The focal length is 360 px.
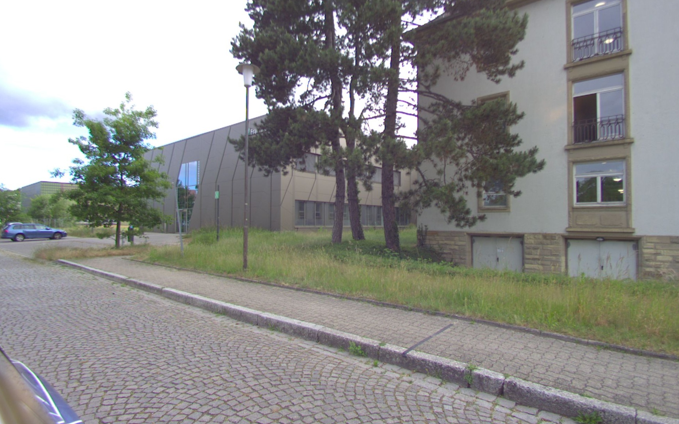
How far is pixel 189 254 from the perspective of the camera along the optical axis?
12.3 meters

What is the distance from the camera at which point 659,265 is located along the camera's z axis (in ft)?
46.0

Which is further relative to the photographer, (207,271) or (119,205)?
(119,205)

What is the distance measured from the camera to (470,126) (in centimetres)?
1277

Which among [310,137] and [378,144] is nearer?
[378,144]

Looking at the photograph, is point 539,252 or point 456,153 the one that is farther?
point 539,252

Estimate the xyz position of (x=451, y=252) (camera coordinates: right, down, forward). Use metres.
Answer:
(5.91, 2.06, 19.25)

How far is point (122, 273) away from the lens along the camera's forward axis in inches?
416

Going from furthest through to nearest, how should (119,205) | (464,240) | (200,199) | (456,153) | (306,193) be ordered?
(200,199)
(306,193)
(464,240)
(119,205)
(456,153)

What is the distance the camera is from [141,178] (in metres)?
17.3

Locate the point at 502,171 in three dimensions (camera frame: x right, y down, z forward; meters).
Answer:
(5.45, -1.33, 12.26)

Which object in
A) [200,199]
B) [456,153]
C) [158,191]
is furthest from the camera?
[200,199]

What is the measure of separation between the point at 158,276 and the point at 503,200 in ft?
36.3

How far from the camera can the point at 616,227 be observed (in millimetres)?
14881

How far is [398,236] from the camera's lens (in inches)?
689

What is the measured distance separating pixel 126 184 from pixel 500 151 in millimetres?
17136

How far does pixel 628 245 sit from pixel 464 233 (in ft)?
21.5

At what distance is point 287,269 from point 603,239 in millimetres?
13648

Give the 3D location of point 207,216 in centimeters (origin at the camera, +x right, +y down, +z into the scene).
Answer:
(-1270, 38, 3511)

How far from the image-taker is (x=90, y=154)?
17.4m

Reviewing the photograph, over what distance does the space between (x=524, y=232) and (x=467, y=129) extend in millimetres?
5619

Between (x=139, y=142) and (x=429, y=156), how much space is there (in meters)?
14.0

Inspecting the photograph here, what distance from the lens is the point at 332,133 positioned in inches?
538
